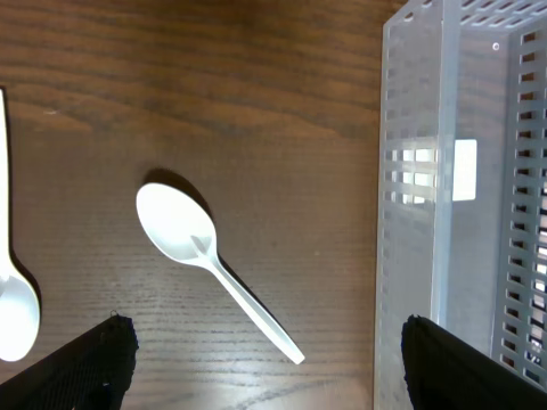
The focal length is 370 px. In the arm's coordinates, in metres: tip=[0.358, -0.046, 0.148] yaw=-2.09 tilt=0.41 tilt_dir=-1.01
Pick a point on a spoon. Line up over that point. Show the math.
Spoon: pixel (177, 222)
Where the gripper would land: (216, 235)
Error right in the picture ≈ -0.025 m
Error up in the picture ≈ 0.009 m
Picture right, in the arm's axes = (cos(yaw), sin(yaw)) = (cos(-2.09), sin(-2.09)) = (-0.496, -0.868)
Picture up, in the arm's axes = (-sin(yaw), cos(yaw)) = (0.868, -0.496)
Move = error right × picture right + error up × picture up = -0.025 × (-0.496, -0.868) + 0.009 × (0.868, -0.496) = (0.020, 0.017) m
Goal = tip + move = (0.358, -0.046) + (0.020, 0.017) = (0.378, -0.029) m
Distance to move = √(0.020² + 0.017²) = 0.026 m
Lined up to begin with (within 0.02 m)? 0.026 ≥ 0.02, so no
